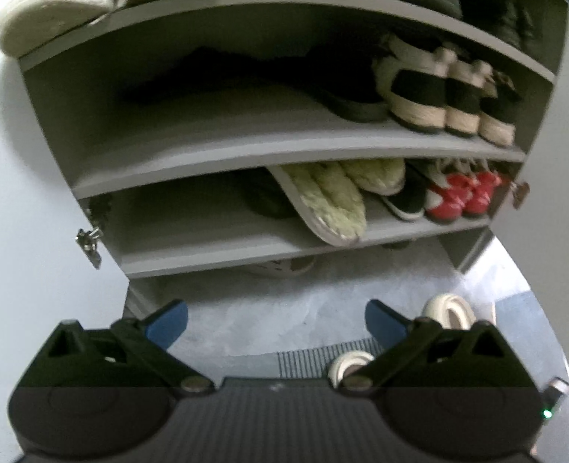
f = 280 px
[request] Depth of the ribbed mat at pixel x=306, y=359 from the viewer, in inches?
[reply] Around 18.8 in.
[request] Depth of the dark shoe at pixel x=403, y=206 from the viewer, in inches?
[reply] Around 17.7 in.
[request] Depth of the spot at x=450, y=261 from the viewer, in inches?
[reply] Around 25.0 in.
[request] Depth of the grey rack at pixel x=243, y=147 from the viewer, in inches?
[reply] Around 11.2 in.
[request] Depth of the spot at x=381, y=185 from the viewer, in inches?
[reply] Around 14.4 in.
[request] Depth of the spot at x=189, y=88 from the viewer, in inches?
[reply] Around 16.6 in.
